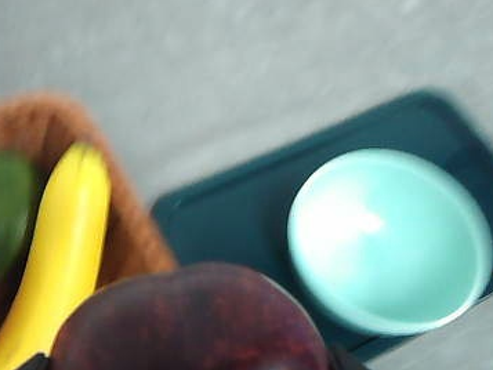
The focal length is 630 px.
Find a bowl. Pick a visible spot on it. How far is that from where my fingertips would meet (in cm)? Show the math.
Where the fingertips would meet: pixel (196, 368), depth ≈ 12.3 cm
Bowl: pixel (391, 245), depth ≈ 44.1 cm
Forward = object depth − fingertip depth = 44.1 − 12.3 = 31.8 cm
Right of the fingertips ≈ 14.0 cm
Down from the fingertips ≈ -1.0 cm
Straight-line distance = √(forward² + right² + down²) = √(31.8² + 14.0² + (-1.0)²) = 34.8 cm
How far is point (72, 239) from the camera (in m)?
0.35
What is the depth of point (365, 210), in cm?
44.1
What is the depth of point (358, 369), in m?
0.11
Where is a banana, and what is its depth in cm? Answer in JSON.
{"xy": [60, 278], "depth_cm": 34.6}
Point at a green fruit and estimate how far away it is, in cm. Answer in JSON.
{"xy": [2, 188], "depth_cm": 36.6}
